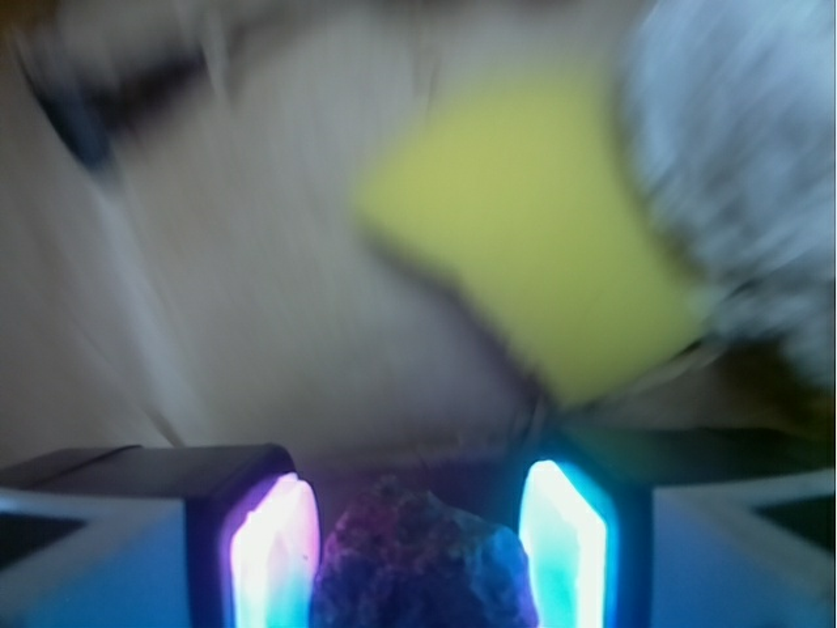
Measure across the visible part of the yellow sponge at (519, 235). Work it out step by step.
True size ≈ 5.2 cm
Edge pixels: (460, 99), (590, 398)
Apparent size = √((590 − 460)² + (398 − 99)²) = 326 px
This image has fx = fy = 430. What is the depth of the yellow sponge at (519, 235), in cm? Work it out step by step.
Depth = focal length × true size / apparent size = 430 × 5.2 / 326 = 6.9 cm
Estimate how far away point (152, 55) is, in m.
0.103
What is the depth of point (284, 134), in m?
0.104
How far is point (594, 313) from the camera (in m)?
0.066
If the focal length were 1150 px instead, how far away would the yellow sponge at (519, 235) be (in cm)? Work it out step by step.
Depth = focal length × true size / apparent size = 1150 × 5.2 / 326 = 18.3 cm
